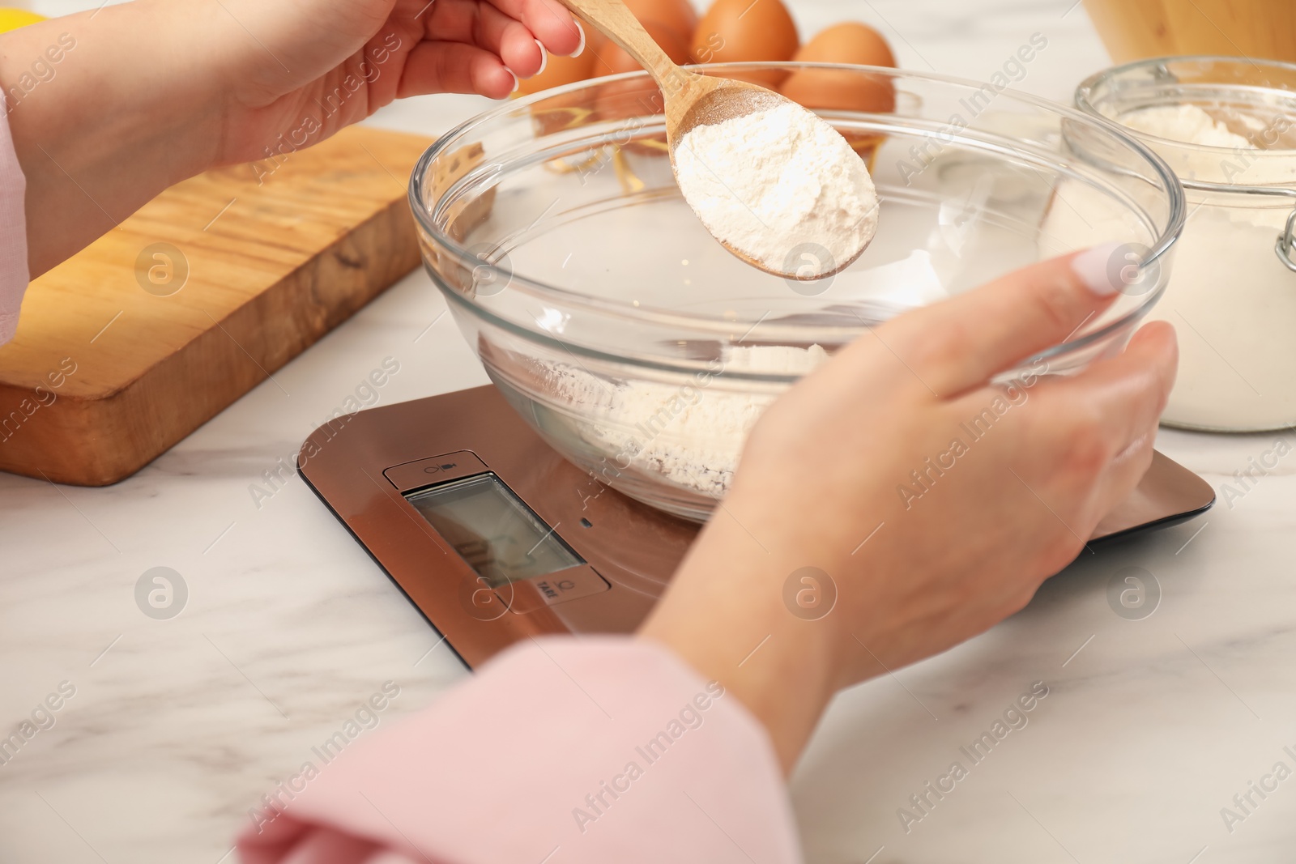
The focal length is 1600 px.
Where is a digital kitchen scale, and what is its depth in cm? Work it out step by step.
Location: (537, 522)
Edge pixels: (304, 477), (1204, 509)
Apparent size = sqrt((1204 - 304)**2 + (509 - 477)**2) = 901 px
Real size ~ 24.0 cm
Depth = focal length * real size / apparent size = 1600 * 24.0 / 901 = 42.6 cm
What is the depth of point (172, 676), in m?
0.39
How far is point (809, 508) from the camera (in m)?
0.32
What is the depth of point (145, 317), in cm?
49.2
